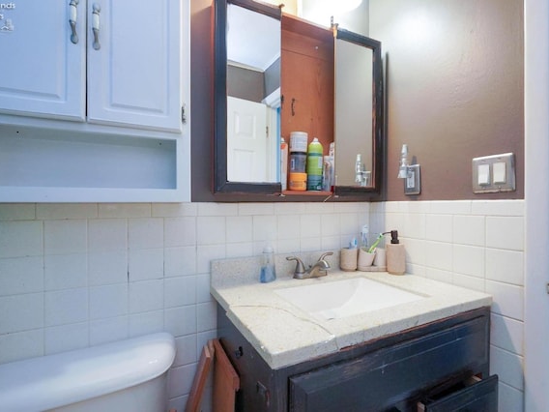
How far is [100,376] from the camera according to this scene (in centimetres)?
77

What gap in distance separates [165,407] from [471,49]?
5.42ft

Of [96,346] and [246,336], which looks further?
[96,346]

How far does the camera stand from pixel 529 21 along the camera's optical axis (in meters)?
0.83

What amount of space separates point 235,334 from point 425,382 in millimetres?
575

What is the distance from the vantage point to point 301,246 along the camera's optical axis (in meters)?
1.26

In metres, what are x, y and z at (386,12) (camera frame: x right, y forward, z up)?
(0.56, 1.35, 0.97)

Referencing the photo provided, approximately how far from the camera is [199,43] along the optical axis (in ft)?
3.50

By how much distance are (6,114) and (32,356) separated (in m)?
0.69

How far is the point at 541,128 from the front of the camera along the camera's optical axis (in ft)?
2.63

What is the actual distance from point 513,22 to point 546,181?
0.54 m

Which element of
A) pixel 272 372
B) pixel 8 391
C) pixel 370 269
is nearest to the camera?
pixel 272 372

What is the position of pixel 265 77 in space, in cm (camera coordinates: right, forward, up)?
(-3, 112, 52)

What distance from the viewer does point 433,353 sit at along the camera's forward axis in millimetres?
787

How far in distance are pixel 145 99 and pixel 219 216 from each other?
18.8 inches

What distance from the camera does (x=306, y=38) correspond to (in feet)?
4.21

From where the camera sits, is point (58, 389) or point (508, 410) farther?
point (508, 410)

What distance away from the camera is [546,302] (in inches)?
31.4

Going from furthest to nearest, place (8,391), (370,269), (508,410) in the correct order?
(370,269) > (508,410) > (8,391)

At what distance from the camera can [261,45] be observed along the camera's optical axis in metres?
1.10

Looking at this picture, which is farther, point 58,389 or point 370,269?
point 370,269

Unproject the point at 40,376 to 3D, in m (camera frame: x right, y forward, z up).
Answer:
(-0.62, 0.77, -0.46)

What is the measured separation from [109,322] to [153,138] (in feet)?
2.05
